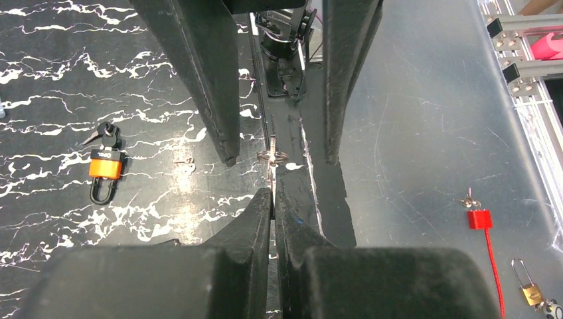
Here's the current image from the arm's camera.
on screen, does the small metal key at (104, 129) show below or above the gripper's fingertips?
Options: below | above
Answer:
above
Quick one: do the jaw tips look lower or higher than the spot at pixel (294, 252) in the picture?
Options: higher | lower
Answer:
higher
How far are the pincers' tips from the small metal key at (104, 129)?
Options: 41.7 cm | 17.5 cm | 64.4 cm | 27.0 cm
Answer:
41.7 cm
